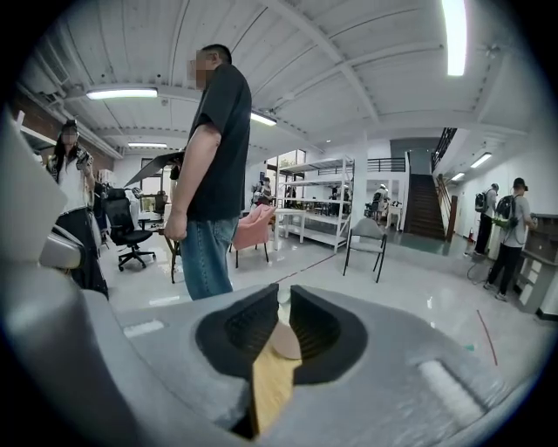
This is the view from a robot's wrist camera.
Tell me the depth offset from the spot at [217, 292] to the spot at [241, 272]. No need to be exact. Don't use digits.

one hundred sixteen centimetres

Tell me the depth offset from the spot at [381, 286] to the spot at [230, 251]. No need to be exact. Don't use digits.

ninety-six centimetres

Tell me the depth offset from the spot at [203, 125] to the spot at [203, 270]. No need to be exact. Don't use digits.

seventeen centimetres

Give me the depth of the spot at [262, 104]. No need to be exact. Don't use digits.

two hundred sixteen centimetres

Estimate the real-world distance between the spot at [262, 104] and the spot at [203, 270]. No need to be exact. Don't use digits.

three hundred seven centimetres

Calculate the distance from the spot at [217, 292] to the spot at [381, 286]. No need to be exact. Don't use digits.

one hundred eighty-eight centimetres

